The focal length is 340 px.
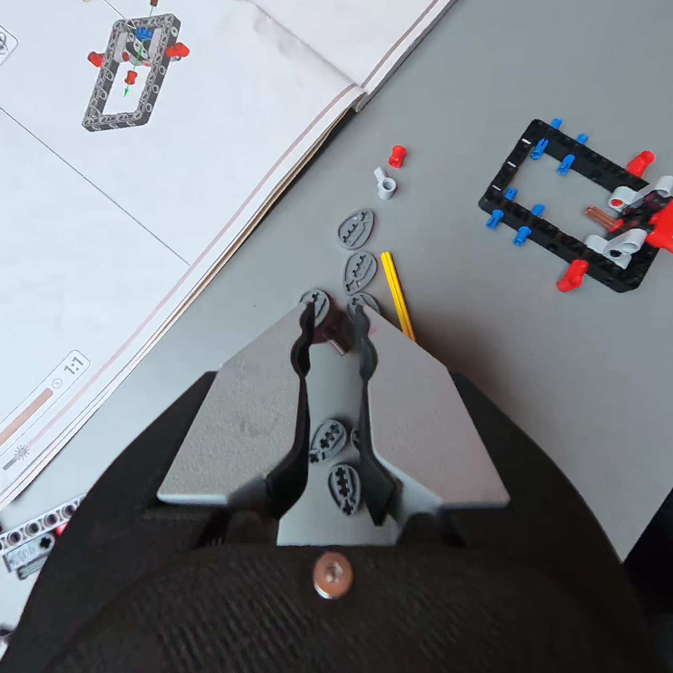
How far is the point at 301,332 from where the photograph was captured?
0.364ft

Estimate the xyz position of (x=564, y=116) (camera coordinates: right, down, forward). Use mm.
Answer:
(126, -122, 189)

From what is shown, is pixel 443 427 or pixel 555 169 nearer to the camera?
pixel 443 427

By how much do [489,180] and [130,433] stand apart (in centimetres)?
22.1

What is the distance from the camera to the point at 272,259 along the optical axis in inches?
6.78

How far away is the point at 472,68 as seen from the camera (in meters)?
0.190

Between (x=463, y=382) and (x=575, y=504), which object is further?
(x=463, y=382)

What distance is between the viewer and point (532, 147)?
18.0cm

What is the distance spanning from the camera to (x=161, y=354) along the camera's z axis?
16.3 cm

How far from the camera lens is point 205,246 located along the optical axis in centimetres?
16.6

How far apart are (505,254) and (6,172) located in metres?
0.254

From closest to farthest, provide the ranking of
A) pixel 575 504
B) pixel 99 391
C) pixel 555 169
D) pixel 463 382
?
pixel 575 504 → pixel 463 382 → pixel 99 391 → pixel 555 169

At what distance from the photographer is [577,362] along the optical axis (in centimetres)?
17.3

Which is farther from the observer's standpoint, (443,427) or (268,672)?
(443,427)

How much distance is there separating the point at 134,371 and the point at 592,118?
277 millimetres

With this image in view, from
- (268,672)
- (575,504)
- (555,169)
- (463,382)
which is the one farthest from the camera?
(555,169)

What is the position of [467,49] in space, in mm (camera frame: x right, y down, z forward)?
(73, -161, 191)

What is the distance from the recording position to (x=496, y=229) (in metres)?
0.179

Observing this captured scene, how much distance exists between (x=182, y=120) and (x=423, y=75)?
131mm

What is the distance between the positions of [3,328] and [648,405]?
317 mm

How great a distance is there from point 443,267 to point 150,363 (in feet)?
0.501

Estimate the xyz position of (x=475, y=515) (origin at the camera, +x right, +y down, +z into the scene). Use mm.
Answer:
(25, 32, 61)

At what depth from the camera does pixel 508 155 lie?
0.178 metres
